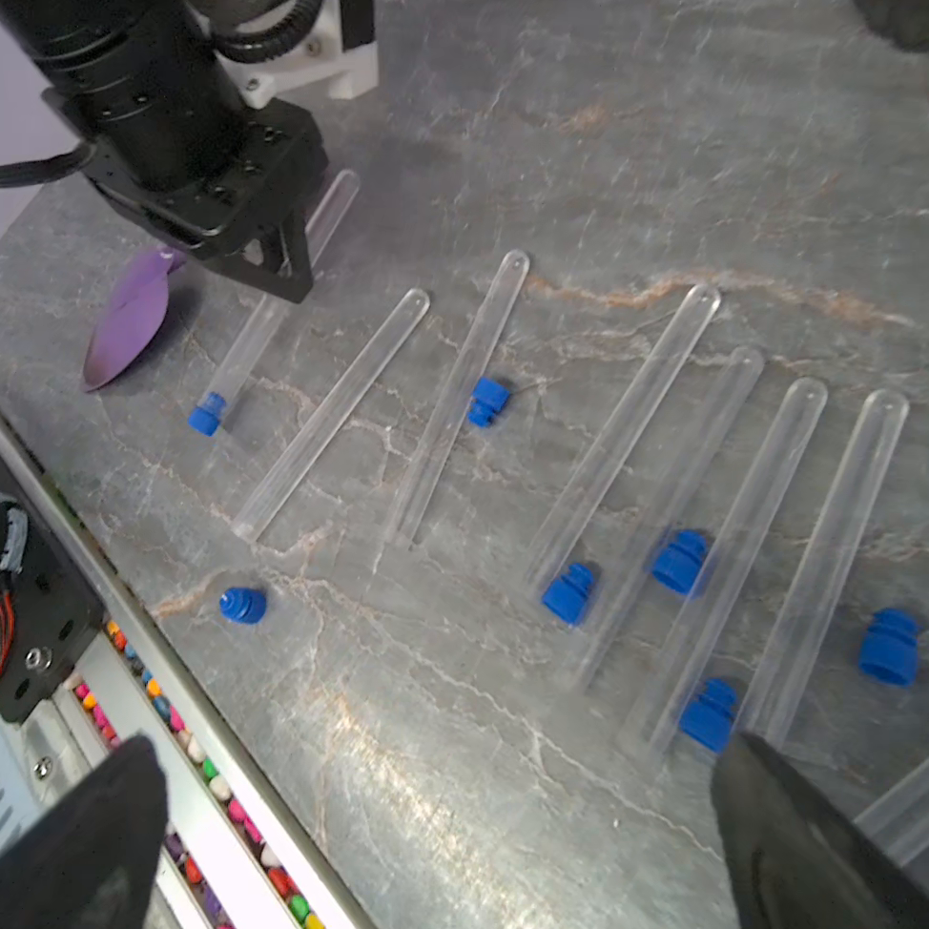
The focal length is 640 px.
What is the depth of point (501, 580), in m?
0.276
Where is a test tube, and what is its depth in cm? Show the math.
Pixel: (307, 446)
Opposite edges: (239, 536), (423, 290)
Span in pixels = √((423 − 239)² + (536 − 290)²) = 307 px
Physical span ≈ 15.5 cm
Depth = focal length × physical span / span in pixels = 640 × 15.5 / 307 = 32.3 cm
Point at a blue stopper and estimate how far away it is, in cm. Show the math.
Pixel: (885, 661)
Opposite edges: (884, 681), (898, 609)
Span in pixels = √((898 − 884)² + (681 − 609)²) = 73 px
Physical span ≈ 2.4 cm
Depth = focal length × physical span / span in pixels = 640 × 2.4 / 73 = 21.0 cm
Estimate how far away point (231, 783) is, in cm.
28.9
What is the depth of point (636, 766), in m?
0.233
